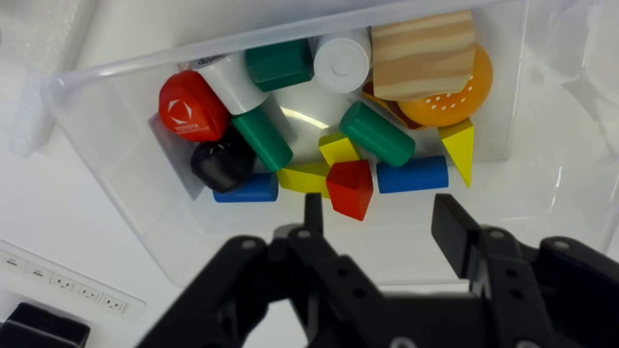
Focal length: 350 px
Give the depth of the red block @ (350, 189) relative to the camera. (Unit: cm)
~29 centimetres.
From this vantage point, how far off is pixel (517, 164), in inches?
~12 inches.
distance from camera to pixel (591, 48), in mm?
~247 millimetres.
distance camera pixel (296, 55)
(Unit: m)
~0.24 metres.
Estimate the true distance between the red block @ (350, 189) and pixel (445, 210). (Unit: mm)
~136 millimetres.
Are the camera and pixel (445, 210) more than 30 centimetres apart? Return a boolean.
False
